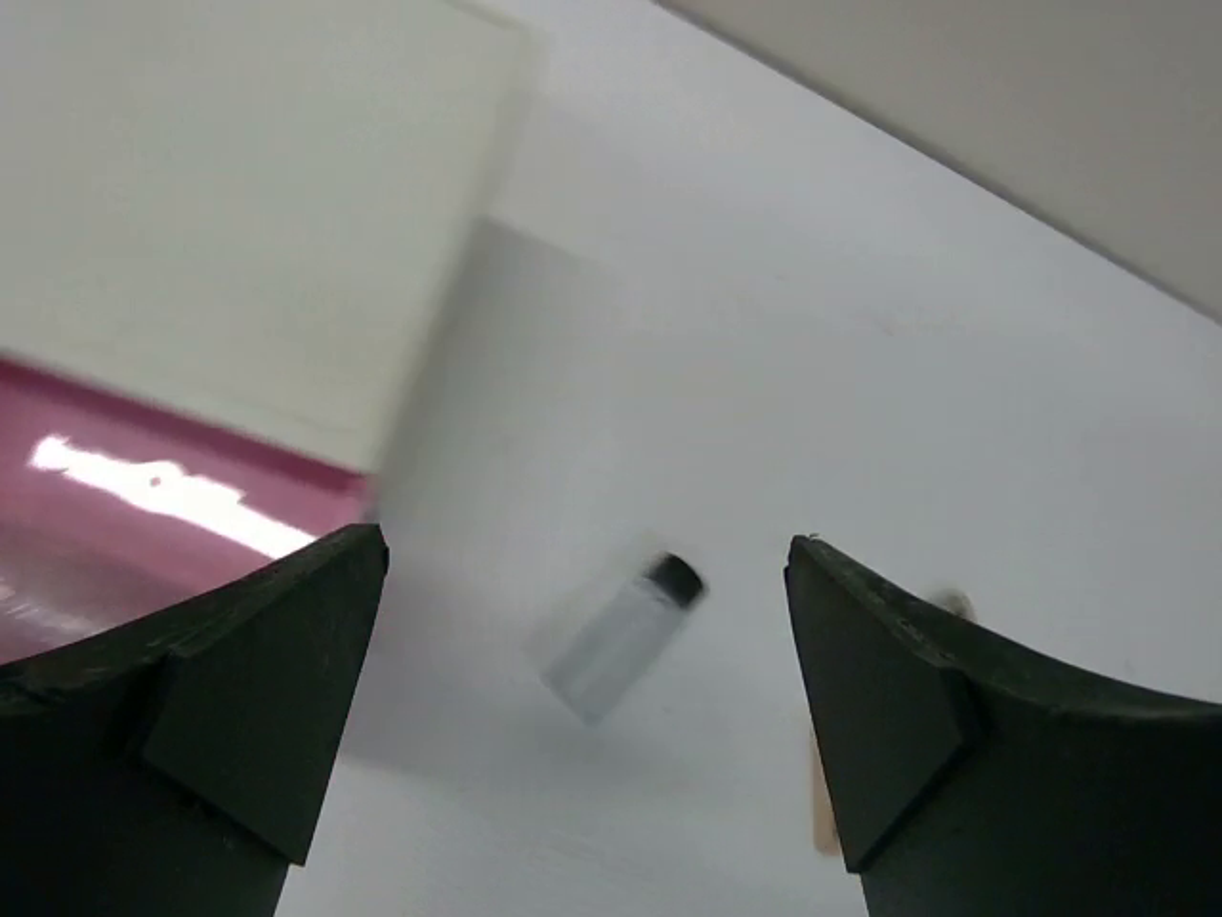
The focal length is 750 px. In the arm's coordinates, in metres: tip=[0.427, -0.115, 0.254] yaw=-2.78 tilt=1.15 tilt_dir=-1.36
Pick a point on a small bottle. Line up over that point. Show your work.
Small bottle: pixel (613, 650)
Spot straight below the gripper: (441, 610)
Offset right in the image ≈ 0.091 m
Offset up in the image ≈ -0.019 m
Image right, in the arm's axes = (cos(yaw), sin(yaw)) = (cos(-2.78), sin(-2.78)) = (-0.935, -0.354)
Image up, in the arm's axes = (-sin(yaw), cos(yaw)) = (0.354, -0.935)
Move = offset right * image right + offset up * image up = 0.091 * (-0.935, -0.354) + (-0.019) * (0.354, -0.935) = (-0.092, -0.014) m
New position = tip + move = (0.427, -0.115) + (-0.092, -0.014) = (0.335, -0.129) m
Distance to move = sqrt((-0.092)^2 + (-0.014)^2) = 0.093 m
Lined up before the move (within 0.02 m)? 0.093 >= 0.02, so no
